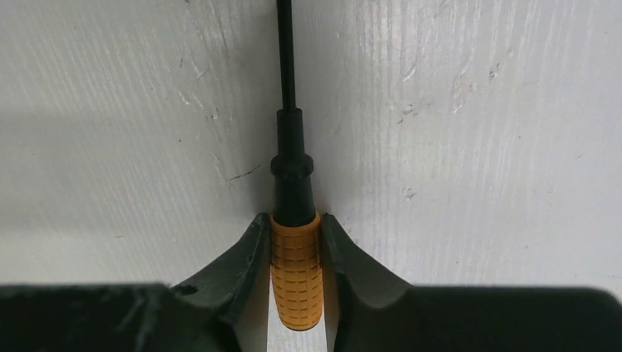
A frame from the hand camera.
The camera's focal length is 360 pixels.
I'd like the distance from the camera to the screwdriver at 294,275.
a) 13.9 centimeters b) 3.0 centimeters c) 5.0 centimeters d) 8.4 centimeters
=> a) 13.9 centimeters
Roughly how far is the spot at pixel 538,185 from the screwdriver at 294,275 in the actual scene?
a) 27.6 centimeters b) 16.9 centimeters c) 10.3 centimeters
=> c) 10.3 centimeters
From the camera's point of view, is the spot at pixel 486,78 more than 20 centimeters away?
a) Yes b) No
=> b) No
